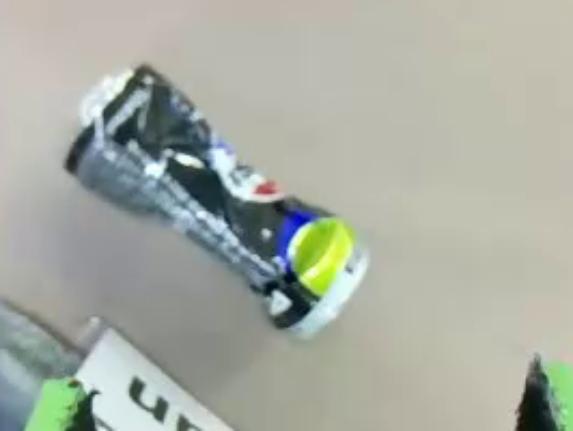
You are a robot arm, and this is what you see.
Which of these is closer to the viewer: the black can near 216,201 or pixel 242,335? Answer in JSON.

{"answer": "black can near 216,201"}

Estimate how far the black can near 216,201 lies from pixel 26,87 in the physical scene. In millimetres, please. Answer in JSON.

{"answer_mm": 110}

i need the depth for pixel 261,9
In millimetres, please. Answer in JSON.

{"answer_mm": 371}

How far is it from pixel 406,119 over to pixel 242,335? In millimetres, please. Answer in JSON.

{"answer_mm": 133}

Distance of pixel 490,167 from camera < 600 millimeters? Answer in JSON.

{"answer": true}

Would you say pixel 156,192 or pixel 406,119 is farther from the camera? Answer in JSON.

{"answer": "pixel 406,119"}

